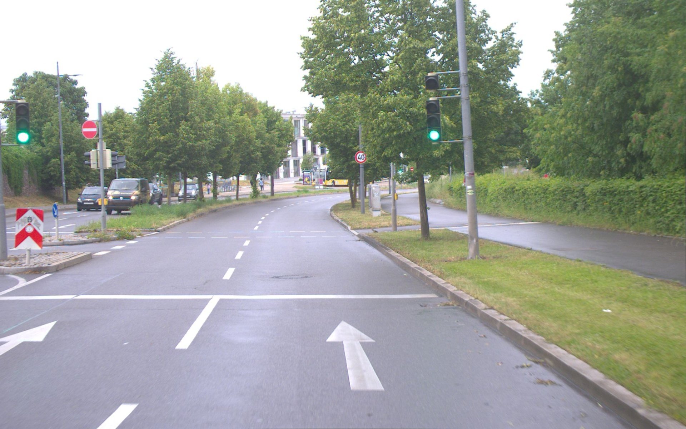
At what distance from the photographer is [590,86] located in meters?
38.4

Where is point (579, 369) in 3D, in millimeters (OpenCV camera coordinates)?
(1890, 1254, 9675)

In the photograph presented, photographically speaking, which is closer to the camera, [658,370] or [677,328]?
[658,370]

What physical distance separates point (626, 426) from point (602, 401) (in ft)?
3.30

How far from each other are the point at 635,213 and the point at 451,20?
6.76 meters

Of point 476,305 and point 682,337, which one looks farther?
point 476,305

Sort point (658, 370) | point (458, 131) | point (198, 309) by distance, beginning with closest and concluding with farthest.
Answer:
point (658, 370) < point (198, 309) < point (458, 131)

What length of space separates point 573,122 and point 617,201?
7316 millimetres

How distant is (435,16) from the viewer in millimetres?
30350

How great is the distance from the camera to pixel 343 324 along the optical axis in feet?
42.6

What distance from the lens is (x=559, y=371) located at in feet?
32.3

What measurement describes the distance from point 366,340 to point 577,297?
350cm

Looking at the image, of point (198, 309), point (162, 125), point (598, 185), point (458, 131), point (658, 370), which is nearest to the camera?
point (658, 370)

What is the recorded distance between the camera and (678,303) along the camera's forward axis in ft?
41.8

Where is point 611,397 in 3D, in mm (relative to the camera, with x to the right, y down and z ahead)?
(1919, 1311, 8660)

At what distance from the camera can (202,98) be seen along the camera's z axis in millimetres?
59854

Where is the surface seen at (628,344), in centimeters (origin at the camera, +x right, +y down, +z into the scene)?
(243, 113, 1035)

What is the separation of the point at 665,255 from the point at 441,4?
1198 centimetres

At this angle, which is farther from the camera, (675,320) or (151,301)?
(151,301)

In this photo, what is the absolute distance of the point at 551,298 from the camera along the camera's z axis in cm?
1446

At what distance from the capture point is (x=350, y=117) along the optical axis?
6637 cm

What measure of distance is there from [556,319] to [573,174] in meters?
27.3

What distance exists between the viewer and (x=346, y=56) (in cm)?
3027
